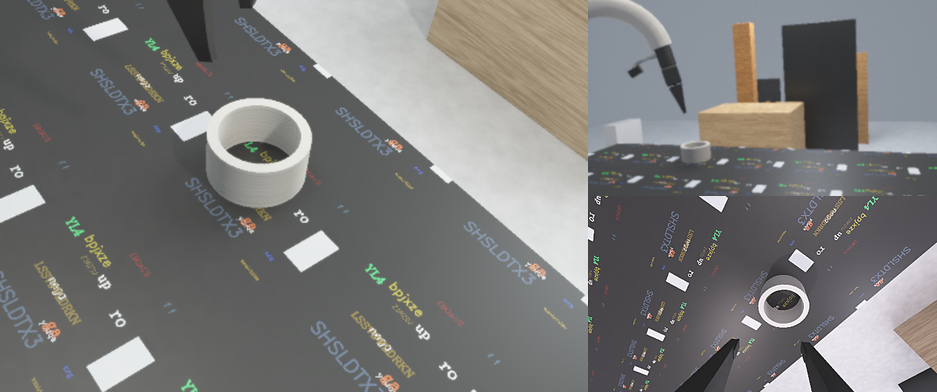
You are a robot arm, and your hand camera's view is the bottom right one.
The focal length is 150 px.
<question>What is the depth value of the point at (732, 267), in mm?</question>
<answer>304 millimeters</answer>
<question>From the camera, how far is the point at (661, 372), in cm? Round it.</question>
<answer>49 centimeters</answer>
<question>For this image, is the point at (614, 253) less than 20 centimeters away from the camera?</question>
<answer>no</answer>
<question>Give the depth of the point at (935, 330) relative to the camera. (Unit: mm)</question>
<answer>995 millimeters</answer>
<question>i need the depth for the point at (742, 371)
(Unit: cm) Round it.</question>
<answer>45 centimeters</answer>
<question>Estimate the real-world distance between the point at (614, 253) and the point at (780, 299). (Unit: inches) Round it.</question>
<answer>14 inches</answer>
